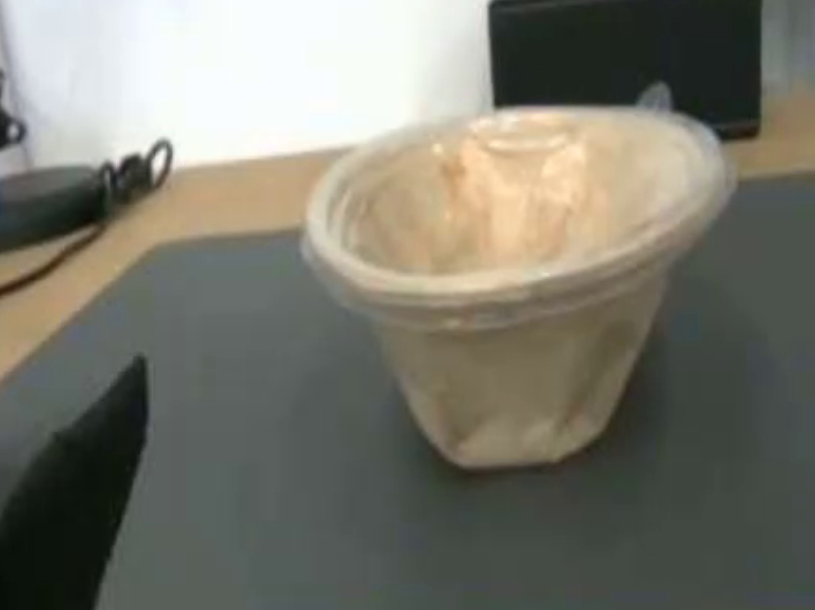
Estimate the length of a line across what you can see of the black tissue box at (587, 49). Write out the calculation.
Actual size ≈ 19.2 cm
Edge pixels: (491, 49), (760, 49)
Size in the image = 760 − 491 = 269 px
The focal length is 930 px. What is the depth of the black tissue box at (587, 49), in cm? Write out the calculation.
Distance from the camera = focal length × actual size / size in the image = 930 × 19.2 / 269 = 66.4 cm
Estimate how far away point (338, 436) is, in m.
0.365
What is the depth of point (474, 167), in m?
0.418
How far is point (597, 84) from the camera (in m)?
0.680
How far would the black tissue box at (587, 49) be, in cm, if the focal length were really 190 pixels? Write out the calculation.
Distance from the camera = focal length × actual size / size in the image = 190 × 19.2 / 269 = 13.6 cm
